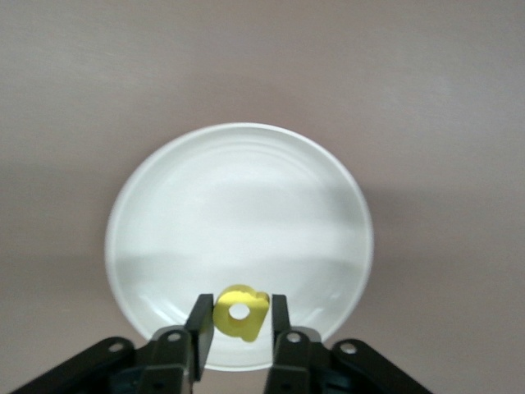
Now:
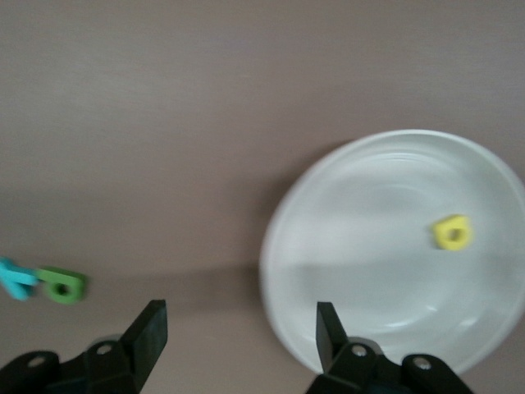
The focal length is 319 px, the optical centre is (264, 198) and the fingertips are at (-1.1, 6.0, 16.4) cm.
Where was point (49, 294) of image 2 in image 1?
out of view
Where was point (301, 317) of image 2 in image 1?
[149, 296]
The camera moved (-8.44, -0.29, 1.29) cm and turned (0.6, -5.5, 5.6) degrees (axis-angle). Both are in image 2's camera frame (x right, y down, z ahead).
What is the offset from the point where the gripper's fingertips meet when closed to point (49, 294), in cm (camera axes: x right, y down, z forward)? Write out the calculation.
Same point in image 1: out of view, so can't triangulate
Depth ≈ 24.0 cm
Right of the camera ≈ -16.4 cm
Down from the camera ≈ 7.3 cm
Offset = (right, down, depth) - fingertips = (-16.4, 7.3, 24.0) - (-1.1, 6.0, 16.4) = (-15.3, 1.3, 7.6) cm
Between the fingers? no
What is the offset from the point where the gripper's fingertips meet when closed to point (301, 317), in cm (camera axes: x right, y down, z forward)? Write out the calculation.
Same point in image 1: (149, 296)
Lens distortion: small
Corrected for the turn = (149, 296) rotated by (-0.6, 5.5, -5.6) degrees = (192, 306)
Shift in x = 192 - 301 = -109 px
Pixels from centre = 192 - 264 = -72 px
Depth = (focal length * move right - pixels from centre * move ahead) / shift = (319 * (-8.44) - (-72) * 1.29) / (-109) = (-2692.36 - (-92.88)) / (-109) = -2599.48 / (-109) = 23.8 cm
Right of the camera = (x - centre x) * depth / focal length = (301 - 264) * 23.8 / 319 = 2.8 cm
Down from the camera = (y - centre y) * depth / focal length = (317 - 198) * 23.8 / 319 = 8.9 cm
Offset = (right, down, depth) - fingertips = (2.8, 8.9, 23.8) - (-1.1, 6.0, 16.4) = (3.9, 2.9, 7.4) cm
Between the fingers? no
